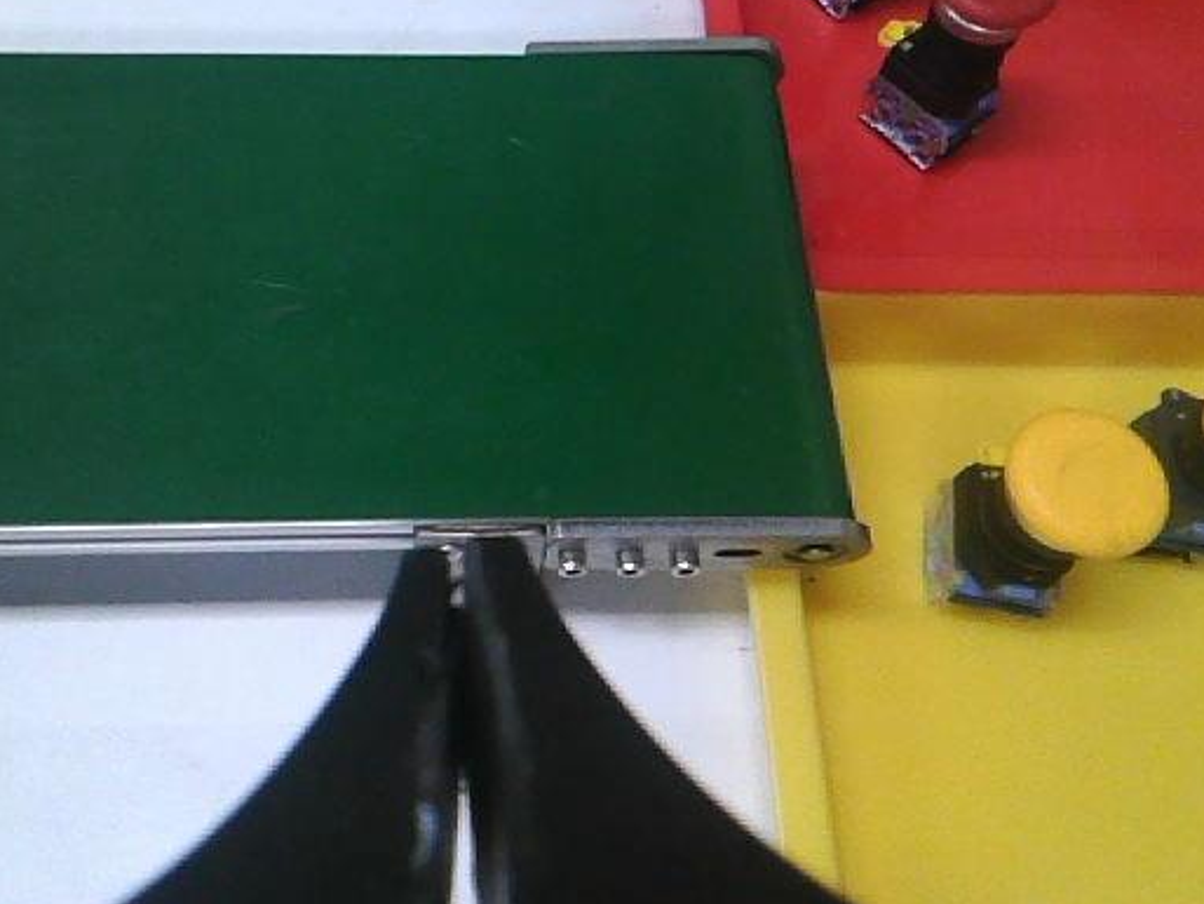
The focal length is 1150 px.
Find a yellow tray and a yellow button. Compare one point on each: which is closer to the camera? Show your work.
Yellow tray: at (1019, 761), depth ≈ 32.3 cm
Yellow button: at (1087, 487), depth ≈ 28.2 cm
Compare the depths: 28.2 < 32.3
Answer: yellow button
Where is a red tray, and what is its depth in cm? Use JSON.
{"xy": [1083, 191], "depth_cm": 41.1}
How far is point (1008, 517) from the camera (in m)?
0.30
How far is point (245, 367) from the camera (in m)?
0.30
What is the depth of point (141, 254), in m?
0.32
